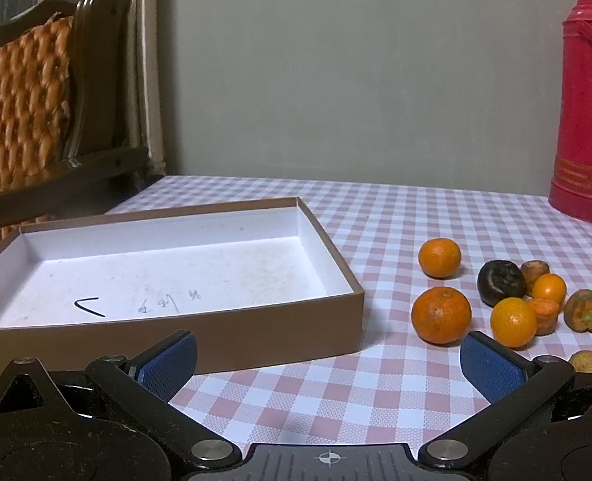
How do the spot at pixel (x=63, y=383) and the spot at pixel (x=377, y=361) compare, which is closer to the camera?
The spot at pixel (x=63, y=383), by the look of it.
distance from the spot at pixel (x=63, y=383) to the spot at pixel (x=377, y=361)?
About 0.202 m.
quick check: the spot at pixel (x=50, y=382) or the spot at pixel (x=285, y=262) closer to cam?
The spot at pixel (x=50, y=382) is nearer the lens.
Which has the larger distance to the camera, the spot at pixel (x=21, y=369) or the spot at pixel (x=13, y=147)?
The spot at pixel (x=13, y=147) sits farther back.
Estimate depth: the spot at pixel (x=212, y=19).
Its depth is about 0.661 m.
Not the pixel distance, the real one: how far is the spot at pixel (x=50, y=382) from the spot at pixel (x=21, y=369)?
~0.013 m
